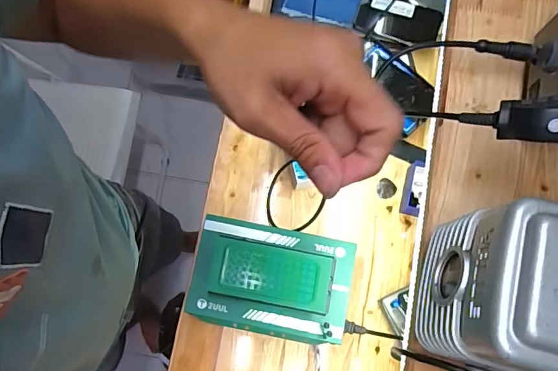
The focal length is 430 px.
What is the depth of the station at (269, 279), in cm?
65.1
